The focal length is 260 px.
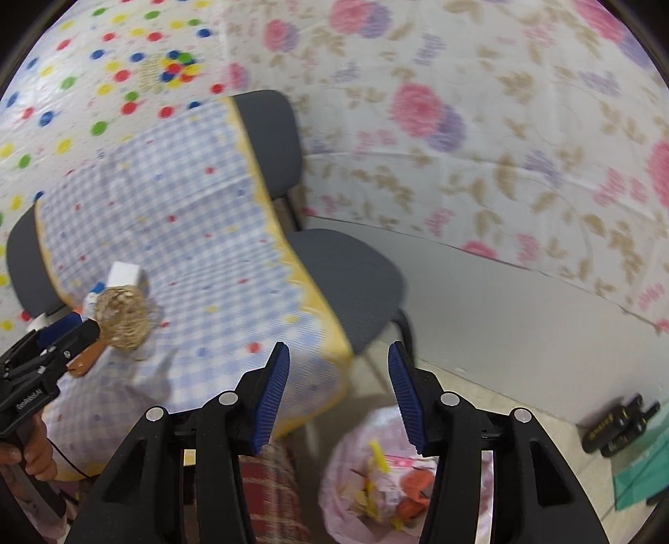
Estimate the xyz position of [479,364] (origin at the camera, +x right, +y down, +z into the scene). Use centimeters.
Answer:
(38.6, 21.5, 60.0)

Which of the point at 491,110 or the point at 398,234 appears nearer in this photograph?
the point at 491,110

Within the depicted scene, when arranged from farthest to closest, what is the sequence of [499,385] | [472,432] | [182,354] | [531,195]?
[499,385] → [531,195] → [182,354] → [472,432]

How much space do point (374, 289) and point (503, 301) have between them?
338 mm

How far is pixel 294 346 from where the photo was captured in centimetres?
27.3

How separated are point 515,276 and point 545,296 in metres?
0.079

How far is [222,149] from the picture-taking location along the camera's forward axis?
0.452m

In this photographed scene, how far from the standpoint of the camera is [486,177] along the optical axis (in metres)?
0.369

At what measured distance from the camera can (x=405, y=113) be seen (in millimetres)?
400

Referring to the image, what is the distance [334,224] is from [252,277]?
0.360m

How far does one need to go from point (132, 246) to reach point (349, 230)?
547 millimetres

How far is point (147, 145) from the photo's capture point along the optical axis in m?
0.384

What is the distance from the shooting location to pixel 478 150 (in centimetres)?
35.3

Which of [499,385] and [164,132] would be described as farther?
[499,385]

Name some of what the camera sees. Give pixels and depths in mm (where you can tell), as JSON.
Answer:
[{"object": "pink trash bag", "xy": [385, 481]}, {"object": "green bag", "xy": [644, 465]}, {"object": "straw ball", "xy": [123, 317], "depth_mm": 270}]

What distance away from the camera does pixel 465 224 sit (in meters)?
0.450

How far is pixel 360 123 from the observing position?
1.564ft

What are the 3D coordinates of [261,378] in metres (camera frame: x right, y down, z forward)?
(-0.029, 0.035, 0.089)
